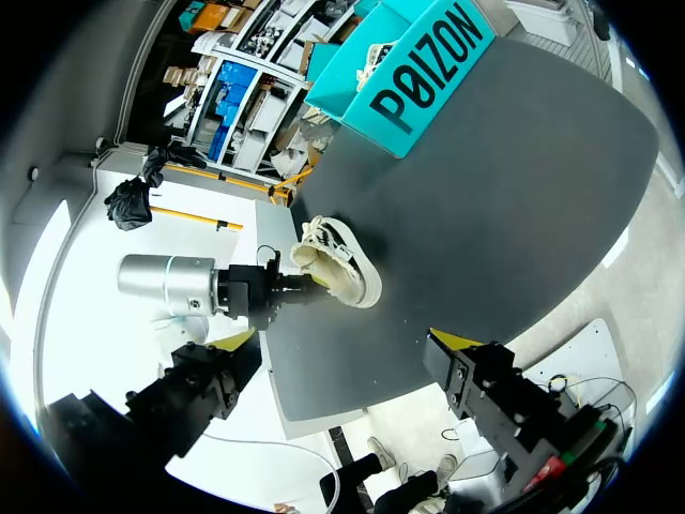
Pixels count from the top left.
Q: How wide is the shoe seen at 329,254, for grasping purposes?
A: about 10.6 cm
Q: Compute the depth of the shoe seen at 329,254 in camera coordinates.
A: about 39.5 cm
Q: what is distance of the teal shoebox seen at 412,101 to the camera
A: about 31.1 cm
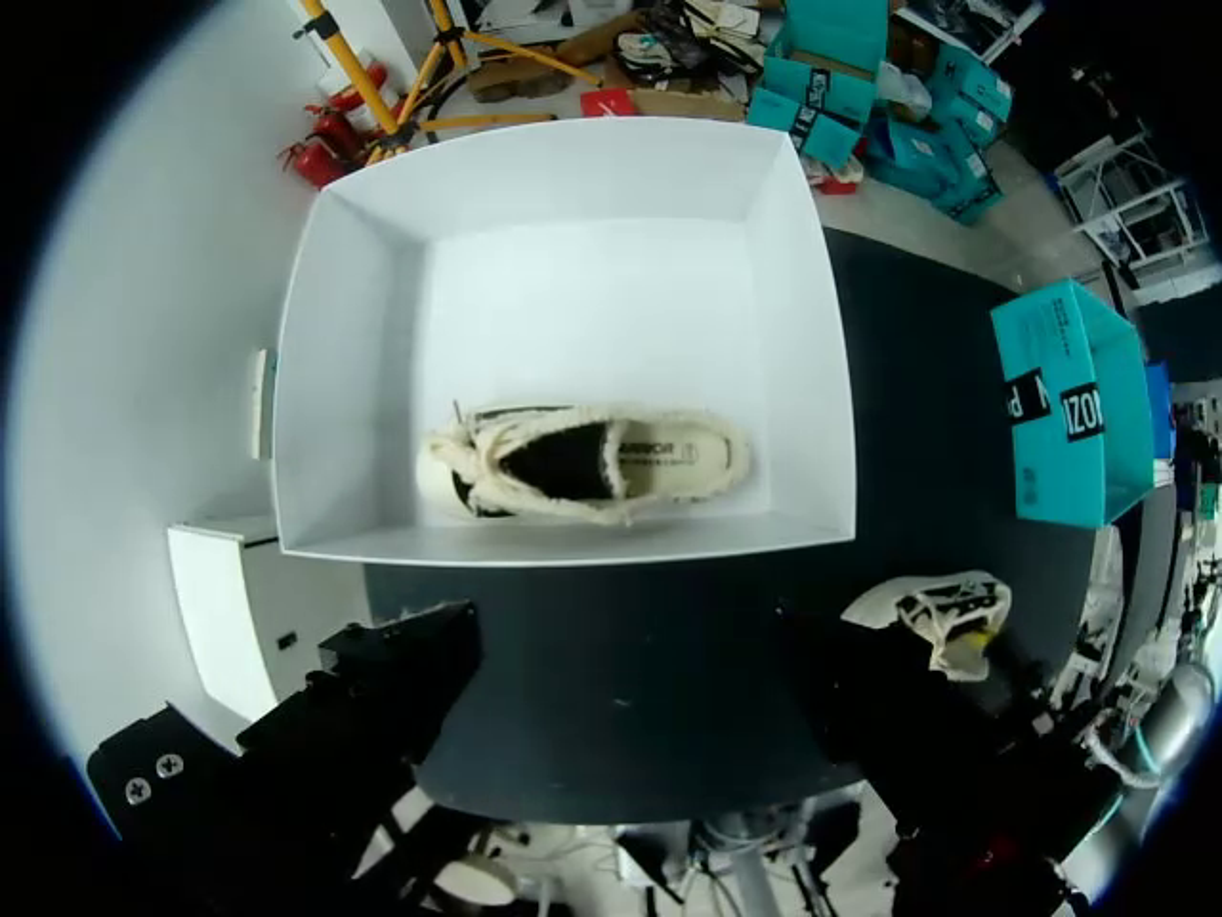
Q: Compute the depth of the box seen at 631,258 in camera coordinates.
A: about 34.0 cm
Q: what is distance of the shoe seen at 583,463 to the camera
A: about 28.5 cm
